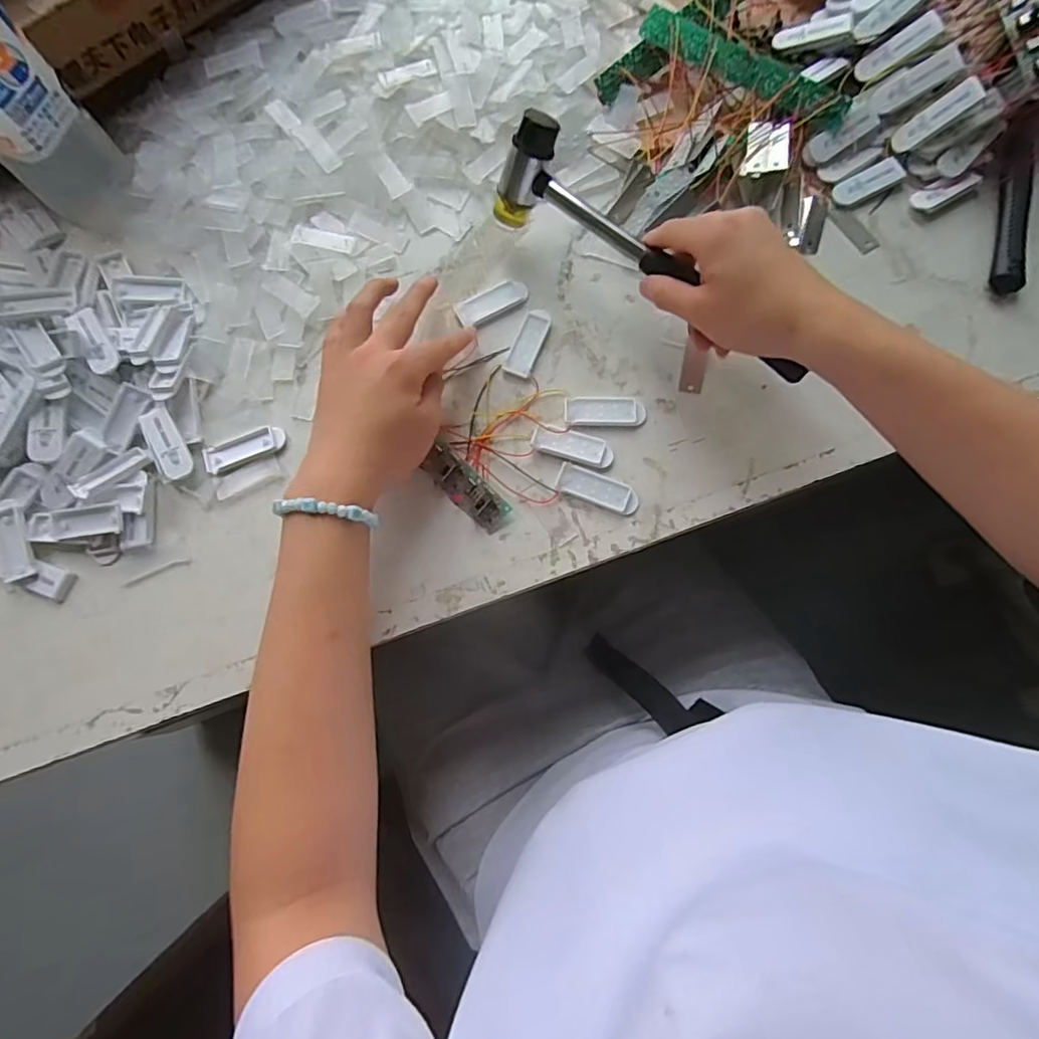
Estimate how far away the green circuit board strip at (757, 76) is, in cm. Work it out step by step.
Edge pixels: (647, 14), (841, 120)
Actual span ~ 17.3 cm
Apparent span = sqrt((841 - 647)**2 + (120 - 14)**2) = 221 px
Focal length ~ 580 px
Distance from the camera = focal length * actual span / apparent span = 580 * 17.3 / 221 = 45.4 cm
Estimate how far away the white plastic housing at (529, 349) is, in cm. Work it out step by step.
Edge pixels: (543, 311), (513, 377)
Actual span ~ 5.4 cm
Apparent span = sqrt((543 - 513)**2 + (377 - 311)**2) = 72 px
Distance from the camera = focal length * actual span / apparent span = 580 * 5.4 / 72 = 43.5 cm
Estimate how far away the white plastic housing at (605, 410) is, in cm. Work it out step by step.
Edge pixels: (565, 412), (646, 412)
Actual span ~ 5.9 cm
Apparent span = 646 - 565 = 81 px
Distance from the camera = focal length * actual span / apparent span = 580 * 5.9 / 81 = 42.2 cm
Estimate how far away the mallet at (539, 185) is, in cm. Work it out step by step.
Edge pixels: (524, 110), (799, 382)
Actual span ~ 26.4 cm
Apparent span = sqrt((799 - 524)**2 + (382 - 110)**2) = 387 px
Distance from the camera = focal length * actual span / apparent span = 580 * 26.4 / 387 = 39.6 cm
